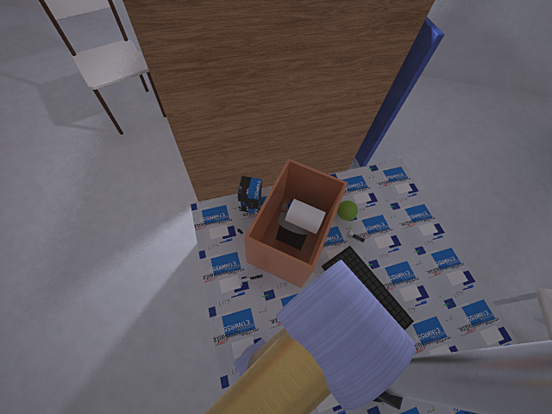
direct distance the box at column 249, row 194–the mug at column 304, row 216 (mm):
228
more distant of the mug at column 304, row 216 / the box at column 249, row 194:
box
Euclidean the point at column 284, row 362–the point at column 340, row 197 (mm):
610
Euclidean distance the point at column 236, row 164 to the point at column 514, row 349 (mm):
1178
